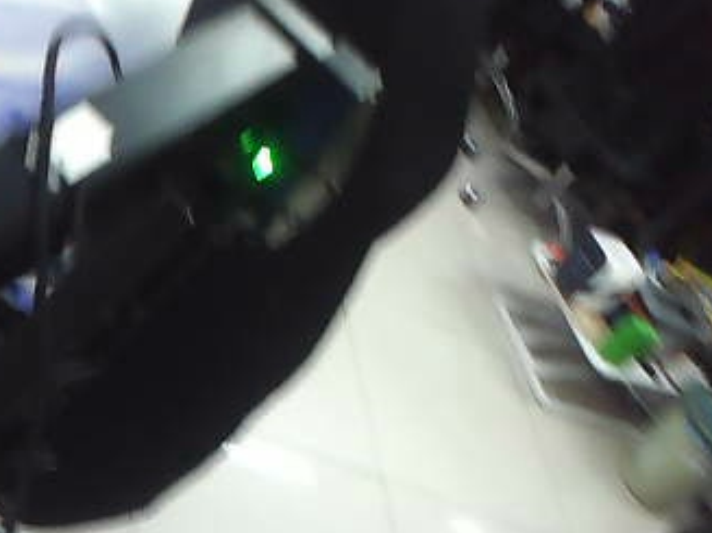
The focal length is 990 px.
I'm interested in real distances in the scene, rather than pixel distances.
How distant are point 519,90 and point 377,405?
1.686 meters

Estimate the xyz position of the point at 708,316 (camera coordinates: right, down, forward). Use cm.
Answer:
(88.3, 12.4, 259.8)

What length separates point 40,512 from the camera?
0.950m

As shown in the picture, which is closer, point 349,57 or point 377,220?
point 349,57

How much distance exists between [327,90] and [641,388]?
2.350 meters

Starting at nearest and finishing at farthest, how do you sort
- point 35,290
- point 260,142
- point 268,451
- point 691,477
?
point 35,290
point 260,142
point 268,451
point 691,477

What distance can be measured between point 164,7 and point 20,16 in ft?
0.346

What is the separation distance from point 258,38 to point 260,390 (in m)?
0.599

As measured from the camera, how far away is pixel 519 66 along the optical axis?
11.784 ft

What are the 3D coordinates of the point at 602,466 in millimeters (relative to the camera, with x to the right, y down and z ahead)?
(647, 529, 2723)

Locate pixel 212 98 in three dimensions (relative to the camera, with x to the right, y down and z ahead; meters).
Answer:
(-0.054, -0.063, 0.368)

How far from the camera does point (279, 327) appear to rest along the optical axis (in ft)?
3.016

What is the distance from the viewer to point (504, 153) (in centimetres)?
364.7

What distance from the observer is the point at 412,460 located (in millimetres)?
2241

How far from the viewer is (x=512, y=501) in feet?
7.775

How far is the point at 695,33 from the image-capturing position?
10.263ft

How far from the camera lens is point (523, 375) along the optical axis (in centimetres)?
278.9

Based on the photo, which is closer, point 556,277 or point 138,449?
point 138,449

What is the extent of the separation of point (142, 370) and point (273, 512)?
1.036m

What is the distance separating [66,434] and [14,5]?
0.419m

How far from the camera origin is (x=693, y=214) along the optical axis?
314.2 centimetres

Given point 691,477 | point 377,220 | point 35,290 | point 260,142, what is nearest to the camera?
point 35,290

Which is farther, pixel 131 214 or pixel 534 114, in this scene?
pixel 534 114
